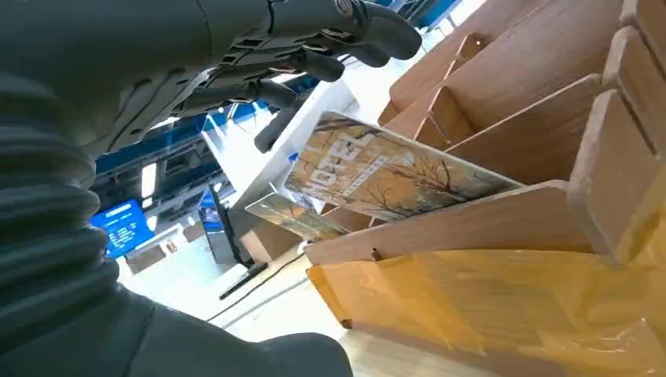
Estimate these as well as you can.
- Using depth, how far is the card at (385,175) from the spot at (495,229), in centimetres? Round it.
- 3 centimetres
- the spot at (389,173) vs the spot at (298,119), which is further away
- The spot at (298,119)
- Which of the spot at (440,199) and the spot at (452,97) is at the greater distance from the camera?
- The spot at (452,97)
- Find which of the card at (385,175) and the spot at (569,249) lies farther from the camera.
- The card at (385,175)
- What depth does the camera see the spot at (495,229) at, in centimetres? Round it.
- 9 centimetres
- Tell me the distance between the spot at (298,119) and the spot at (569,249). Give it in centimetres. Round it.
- 61 centimetres
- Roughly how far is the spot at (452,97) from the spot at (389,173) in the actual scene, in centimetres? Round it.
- 11 centimetres
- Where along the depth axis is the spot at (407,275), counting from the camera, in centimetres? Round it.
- 14 centimetres
